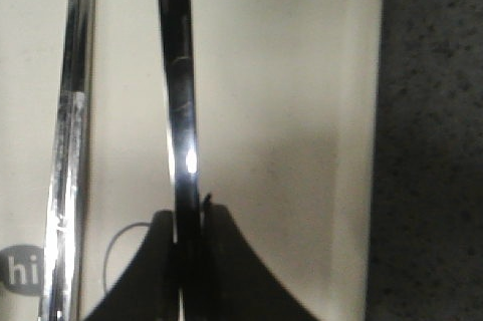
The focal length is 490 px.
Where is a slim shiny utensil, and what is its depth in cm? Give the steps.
Location: (68, 183)
Edge pixels: (56, 121), (87, 123)
Size in the image = sqrt((87 - 56)**2 + (123 - 121)**2) = 31 px
Physical size ~ 1.1 cm
Depth = focal length * physical size / size in the image = 490 * 1.1 / 31 = 17.4 cm
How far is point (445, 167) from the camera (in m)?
0.17
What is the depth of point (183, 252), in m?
0.10
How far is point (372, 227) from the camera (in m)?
0.17
